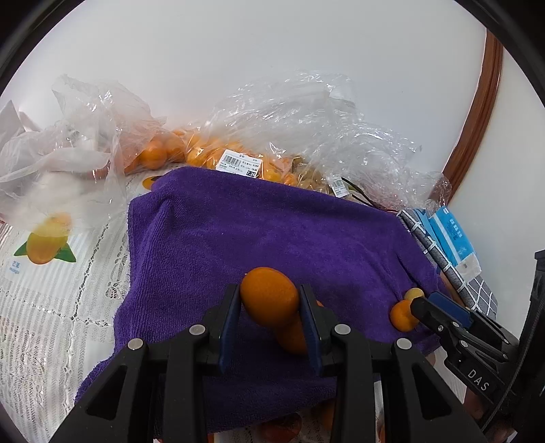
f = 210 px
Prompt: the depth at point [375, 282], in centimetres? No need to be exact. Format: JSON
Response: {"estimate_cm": 22}

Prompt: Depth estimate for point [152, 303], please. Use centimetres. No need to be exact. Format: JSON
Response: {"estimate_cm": 10}

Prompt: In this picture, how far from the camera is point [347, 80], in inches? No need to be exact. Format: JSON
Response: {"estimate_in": 12}

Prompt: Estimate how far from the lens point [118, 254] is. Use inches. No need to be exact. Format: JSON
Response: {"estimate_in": 6}

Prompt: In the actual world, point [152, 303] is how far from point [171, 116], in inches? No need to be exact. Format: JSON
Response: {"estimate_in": 13}

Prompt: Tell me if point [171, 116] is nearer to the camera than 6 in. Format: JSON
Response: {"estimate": false}

